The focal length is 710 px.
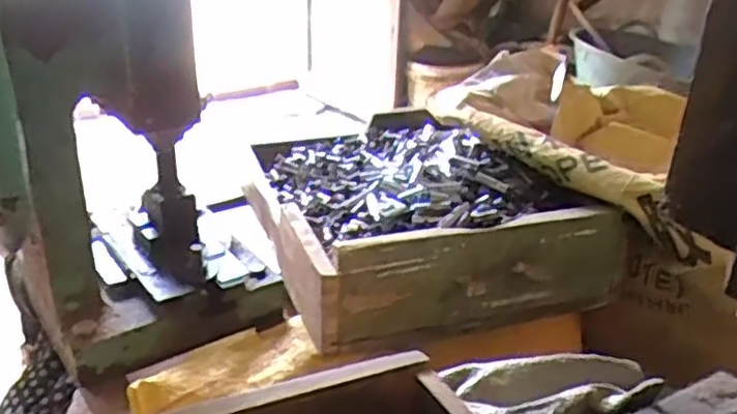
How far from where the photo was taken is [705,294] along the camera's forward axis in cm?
73.9

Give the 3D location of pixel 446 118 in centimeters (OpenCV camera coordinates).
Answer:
(9.4, -10.7, 85.7)

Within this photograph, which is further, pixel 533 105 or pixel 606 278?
pixel 533 105

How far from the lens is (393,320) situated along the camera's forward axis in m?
0.696

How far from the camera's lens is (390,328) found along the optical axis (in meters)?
0.698

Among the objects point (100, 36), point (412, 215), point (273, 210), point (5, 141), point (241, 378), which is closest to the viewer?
point (5, 141)

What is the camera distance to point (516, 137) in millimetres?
799

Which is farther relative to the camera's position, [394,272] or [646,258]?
[646,258]

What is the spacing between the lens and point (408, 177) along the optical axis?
2.656 ft

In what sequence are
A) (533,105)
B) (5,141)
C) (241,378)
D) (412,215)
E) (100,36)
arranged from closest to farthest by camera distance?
(5,141) → (100,36) → (241,378) → (412,215) → (533,105)

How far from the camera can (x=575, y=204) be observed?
756 mm

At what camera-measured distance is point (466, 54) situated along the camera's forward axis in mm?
2512

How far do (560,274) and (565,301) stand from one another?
39 millimetres

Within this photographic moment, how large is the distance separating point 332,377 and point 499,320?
0.296 meters

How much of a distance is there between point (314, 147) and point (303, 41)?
5.144 ft

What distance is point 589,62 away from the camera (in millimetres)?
1966

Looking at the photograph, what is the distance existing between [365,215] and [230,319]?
181 millimetres

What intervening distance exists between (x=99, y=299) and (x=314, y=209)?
258 millimetres

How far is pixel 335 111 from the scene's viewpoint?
267.4cm

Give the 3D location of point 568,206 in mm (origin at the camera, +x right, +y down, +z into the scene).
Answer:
(214, -1, 759)

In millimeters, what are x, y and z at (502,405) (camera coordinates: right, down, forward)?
(103, 153, 546)

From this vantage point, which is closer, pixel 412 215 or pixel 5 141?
pixel 5 141

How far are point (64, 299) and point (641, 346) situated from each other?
0.626m
